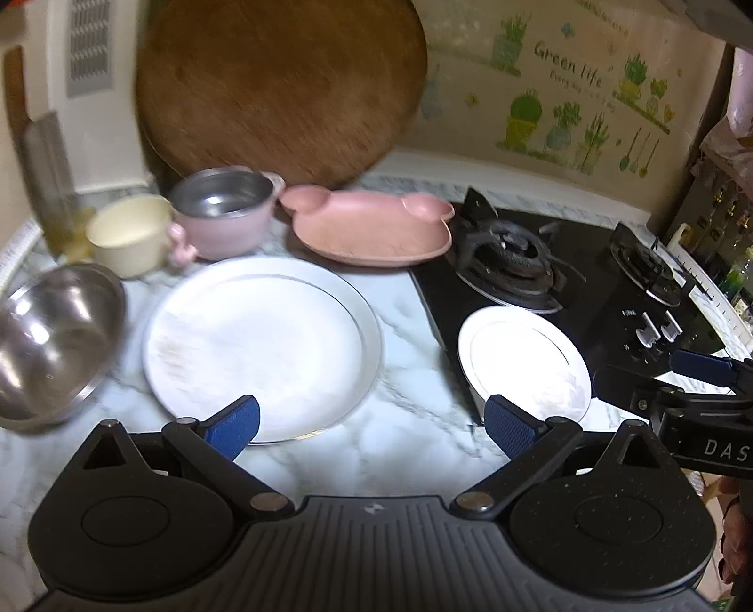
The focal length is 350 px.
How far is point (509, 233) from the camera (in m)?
0.465
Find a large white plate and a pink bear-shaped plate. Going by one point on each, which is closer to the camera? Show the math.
Large white plate: pixel (261, 349), depth ≈ 30.3 cm
Pink bear-shaped plate: pixel (372, 226), depth ≈ 47.5 cm
Compare the depths: 30.3 < 47.5
Closer to the camera: large white plate
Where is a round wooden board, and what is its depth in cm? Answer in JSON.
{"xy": [278, 84], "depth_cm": 36.0}
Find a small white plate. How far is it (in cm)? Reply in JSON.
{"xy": [525, 363], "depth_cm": 34.1}
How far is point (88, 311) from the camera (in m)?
0.277
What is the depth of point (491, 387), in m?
0.309
